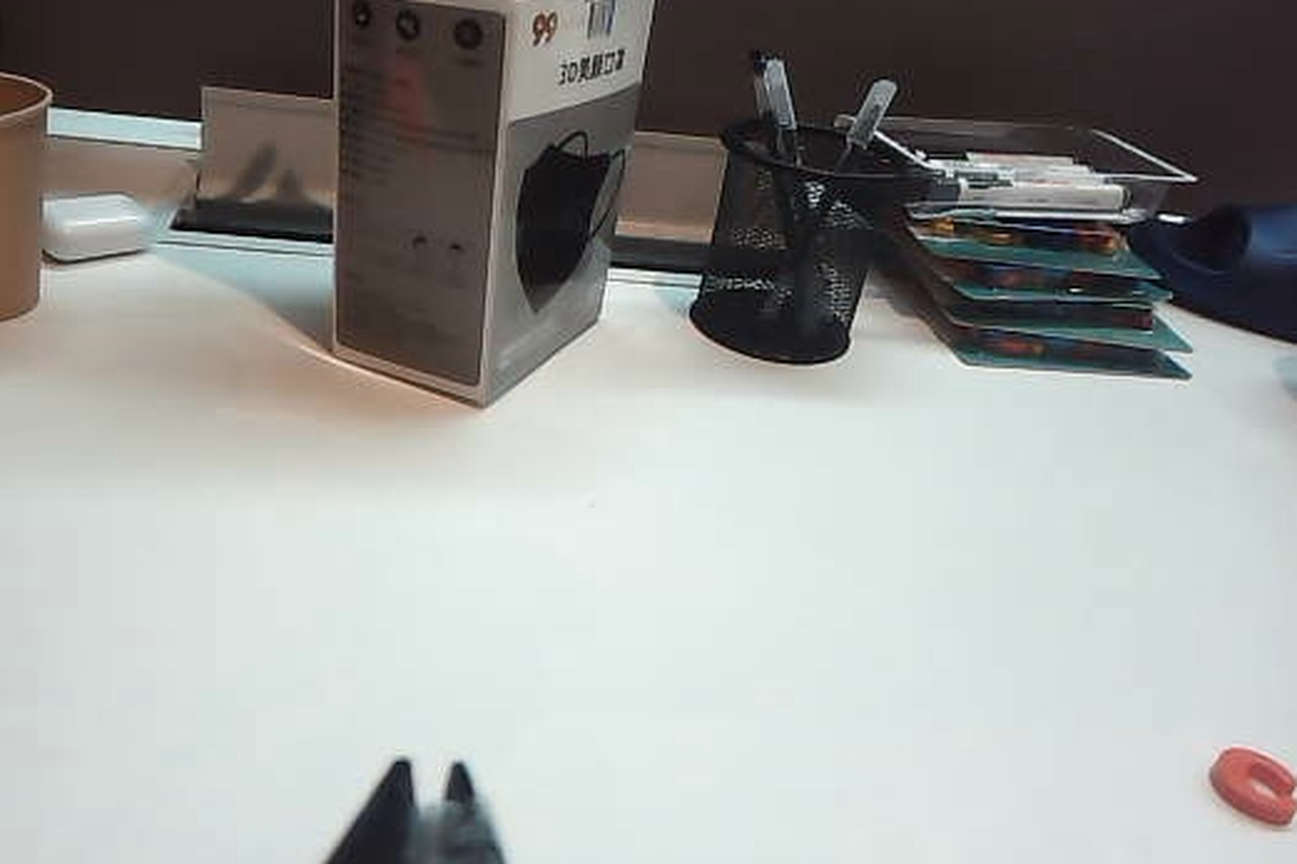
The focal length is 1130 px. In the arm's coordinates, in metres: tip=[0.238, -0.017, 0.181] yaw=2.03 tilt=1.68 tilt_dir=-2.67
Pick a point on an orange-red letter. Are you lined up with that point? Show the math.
Orange-red letter: at (1258, 783)
Going straight down, the gripper lands: below the image
Error right in the image: about 0.238 m
Error up in the image: about 0.192 m
Image right, in the arm's axes = (cos(yaw), sin(yaw)) = (cos(2.03), sin(2.03)) = (-0.443, 0.896)
Image up, in the arm's axes = (-sin(yaw), cos(yaw)) = (-0.896, -0.443)
Move = error right * image right + error up * image up = 0.238 * (-0.443, 0.896) + 0.192 * (-0.896, -0.443) = (-0.277, 0.128) m
New position = tip + move = (0.238, -0.017) + (-0.277, 0.128) = (-0.039, 0.111) m
Distance to move = sqrt((-0.277)^2 + 0.128^2) = 0.305 m
Lined up (within 0.02 m)? 0.305 >= 0.02, so no
